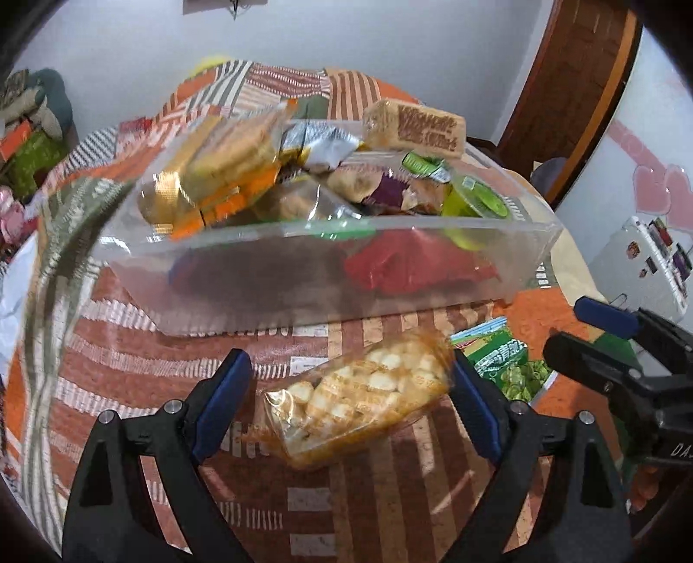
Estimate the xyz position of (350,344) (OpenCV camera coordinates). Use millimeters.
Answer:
(2, 36, 146)

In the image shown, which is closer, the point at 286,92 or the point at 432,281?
the point at 432,281

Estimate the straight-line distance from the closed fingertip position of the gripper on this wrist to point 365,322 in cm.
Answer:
2.9

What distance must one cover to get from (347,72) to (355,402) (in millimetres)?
741

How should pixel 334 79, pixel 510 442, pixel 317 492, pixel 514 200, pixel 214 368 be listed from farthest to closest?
pixel 334 79, pixel 514 200, pixel 214 368, pixel 317 492, pixel 510 442

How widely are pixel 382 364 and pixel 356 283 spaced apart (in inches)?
1.71

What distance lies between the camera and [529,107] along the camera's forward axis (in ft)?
4.467

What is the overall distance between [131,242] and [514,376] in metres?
0.193

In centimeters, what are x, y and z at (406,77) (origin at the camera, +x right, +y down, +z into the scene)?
(36.5, -126.0, 127.7)

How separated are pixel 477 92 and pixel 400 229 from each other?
7.031 ft

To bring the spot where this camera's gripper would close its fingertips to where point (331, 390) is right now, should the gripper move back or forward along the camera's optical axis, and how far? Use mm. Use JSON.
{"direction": "back", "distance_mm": 40}

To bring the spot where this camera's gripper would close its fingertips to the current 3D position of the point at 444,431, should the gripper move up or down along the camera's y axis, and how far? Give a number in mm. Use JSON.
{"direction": "down", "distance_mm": 44}

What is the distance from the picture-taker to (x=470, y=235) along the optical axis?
11.5 cm

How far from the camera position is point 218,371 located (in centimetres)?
8.9

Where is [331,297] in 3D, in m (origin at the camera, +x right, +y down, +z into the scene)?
(-0.008, 0.009, 0.133)

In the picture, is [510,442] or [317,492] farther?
[317,492]

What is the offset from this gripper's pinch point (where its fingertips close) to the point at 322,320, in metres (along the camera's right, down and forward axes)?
(-0.014, -0.012, 0.019)

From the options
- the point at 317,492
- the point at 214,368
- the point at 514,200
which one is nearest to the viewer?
the point at 317,492

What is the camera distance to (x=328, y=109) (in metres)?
0.475

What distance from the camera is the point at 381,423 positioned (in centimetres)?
8.5

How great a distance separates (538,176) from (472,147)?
167.0cm

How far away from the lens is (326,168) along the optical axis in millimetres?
147

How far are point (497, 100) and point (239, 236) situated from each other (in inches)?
93.02

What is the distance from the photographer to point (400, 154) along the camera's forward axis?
0.170 meters

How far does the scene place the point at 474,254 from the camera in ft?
0.424

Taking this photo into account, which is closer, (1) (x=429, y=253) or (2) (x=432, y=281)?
(1) (x=429, y=253)

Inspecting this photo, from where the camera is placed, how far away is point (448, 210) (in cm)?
15.3
